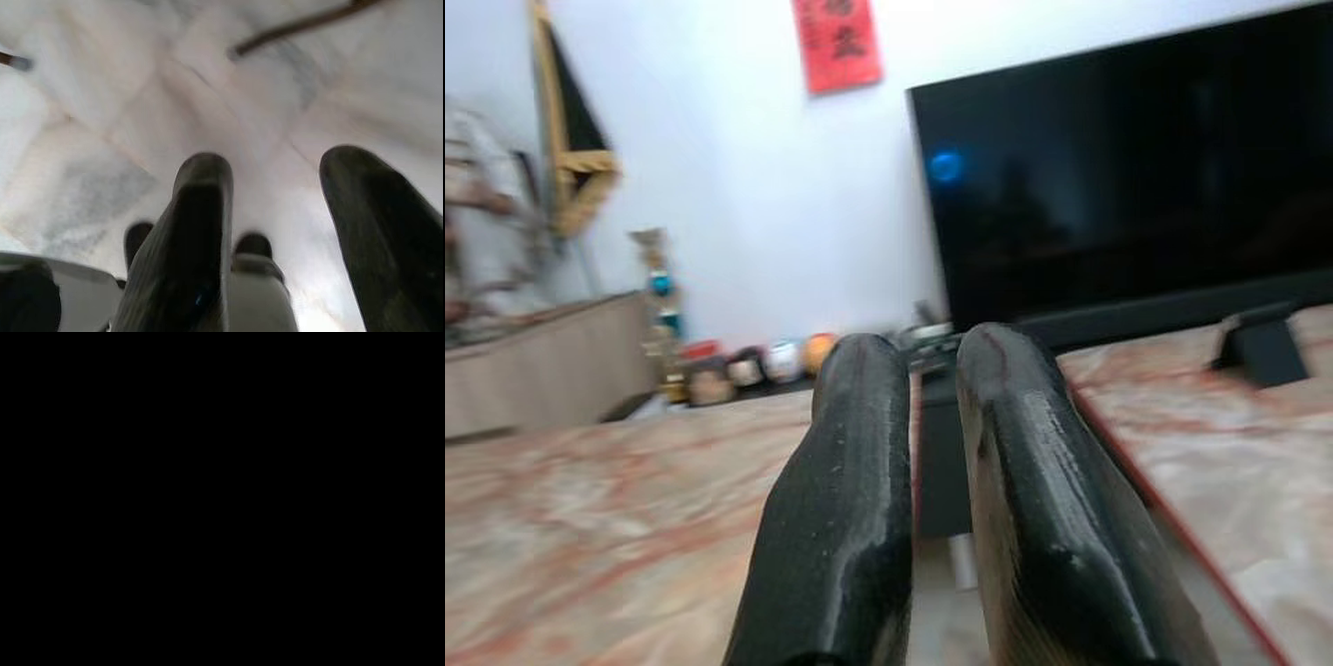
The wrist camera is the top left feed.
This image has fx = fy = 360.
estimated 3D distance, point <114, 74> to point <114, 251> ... 34.4 cm.
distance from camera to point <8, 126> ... 73.1 cm.
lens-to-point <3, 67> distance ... 76.6 cm.
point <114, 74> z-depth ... 70.6 cm.
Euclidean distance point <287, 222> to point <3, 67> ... 67.6 cm.
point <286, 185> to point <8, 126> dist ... 57.2 cm.
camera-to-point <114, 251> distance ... 66.2 cm.
